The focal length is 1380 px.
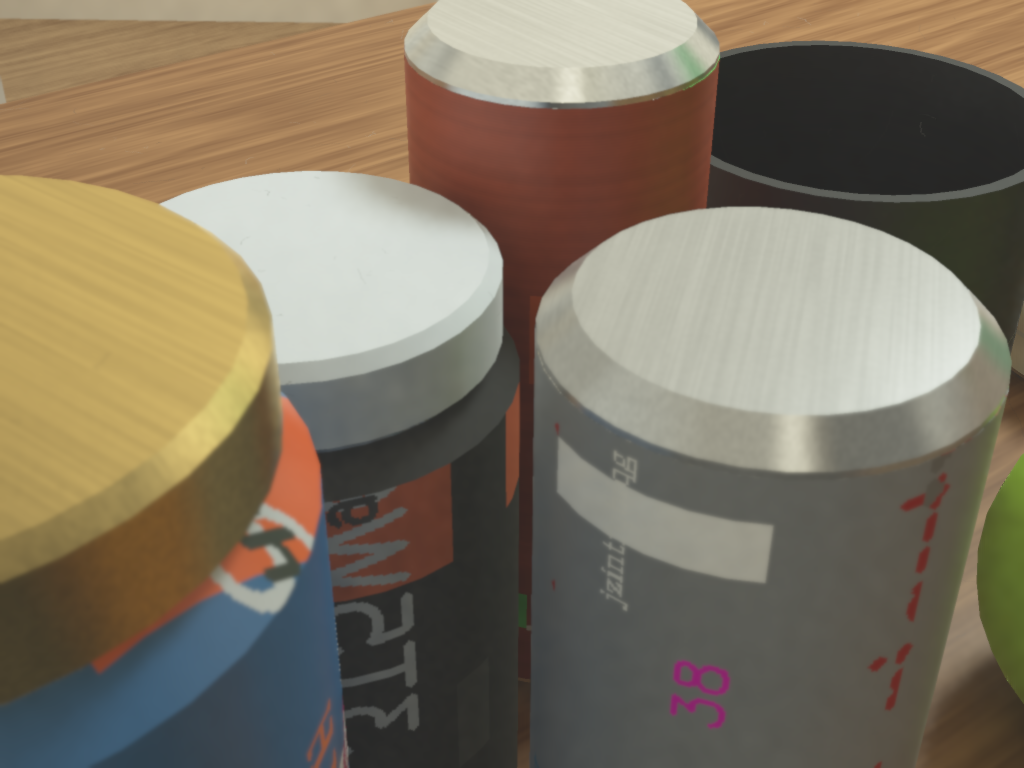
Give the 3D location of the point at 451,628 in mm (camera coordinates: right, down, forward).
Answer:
(-9, 38, 213)

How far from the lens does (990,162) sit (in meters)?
0.32

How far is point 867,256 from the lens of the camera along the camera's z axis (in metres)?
0.16

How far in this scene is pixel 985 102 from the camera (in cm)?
32.1

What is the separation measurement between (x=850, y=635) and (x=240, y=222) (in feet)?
0.37

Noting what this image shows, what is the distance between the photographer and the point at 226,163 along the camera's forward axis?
1.621 feet

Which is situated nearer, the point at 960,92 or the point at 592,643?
the point at 592,643

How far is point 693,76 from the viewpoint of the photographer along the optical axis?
219 mm

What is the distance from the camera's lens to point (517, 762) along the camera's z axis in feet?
0.86

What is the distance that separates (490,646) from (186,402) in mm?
122

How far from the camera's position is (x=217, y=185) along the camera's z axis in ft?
0.73

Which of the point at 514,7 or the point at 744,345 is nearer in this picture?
the point at 744,345

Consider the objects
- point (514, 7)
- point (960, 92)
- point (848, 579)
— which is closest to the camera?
point (848, 579)

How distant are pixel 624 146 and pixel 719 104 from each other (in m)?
0.13

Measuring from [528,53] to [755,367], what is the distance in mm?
92

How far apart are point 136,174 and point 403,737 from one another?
0.32m

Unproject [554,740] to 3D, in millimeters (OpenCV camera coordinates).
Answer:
(5, 46, 178)

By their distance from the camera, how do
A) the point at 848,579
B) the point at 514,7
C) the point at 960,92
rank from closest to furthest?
the point at 848,579 → the point at 514,7 → the point at 960,92

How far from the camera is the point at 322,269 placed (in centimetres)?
20.0

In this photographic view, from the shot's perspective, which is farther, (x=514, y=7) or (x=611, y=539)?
(x=514, y=7)

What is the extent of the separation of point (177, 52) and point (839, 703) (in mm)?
2373

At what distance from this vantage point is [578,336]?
0.490 feet

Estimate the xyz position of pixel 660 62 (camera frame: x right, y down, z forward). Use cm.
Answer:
(2.3, -5.0, 21.6)
